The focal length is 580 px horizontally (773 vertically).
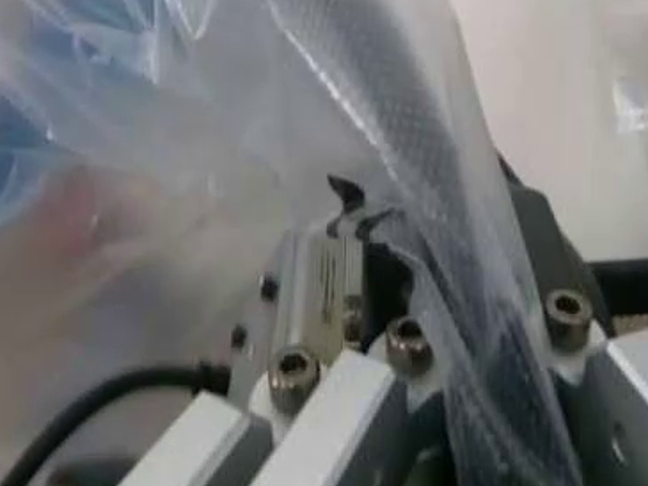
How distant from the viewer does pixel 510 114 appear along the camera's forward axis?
500 mm

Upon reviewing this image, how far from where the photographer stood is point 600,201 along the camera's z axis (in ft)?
1.666

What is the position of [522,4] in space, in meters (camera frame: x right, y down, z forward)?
(0.159, -0.143, 0.437)

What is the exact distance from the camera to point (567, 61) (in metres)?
0.447

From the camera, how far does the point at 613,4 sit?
1.274ft

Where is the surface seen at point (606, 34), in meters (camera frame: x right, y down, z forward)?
(0.219, -0.121, 0.419)

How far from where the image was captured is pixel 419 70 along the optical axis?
0.336 feet

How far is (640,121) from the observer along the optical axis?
1.459 ft

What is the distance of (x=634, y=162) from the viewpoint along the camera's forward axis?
47.1 cm

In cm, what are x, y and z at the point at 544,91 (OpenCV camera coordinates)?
(18.8, -9.7, 47.1)

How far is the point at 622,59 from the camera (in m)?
0.418

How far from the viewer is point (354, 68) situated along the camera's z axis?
10.6 cm
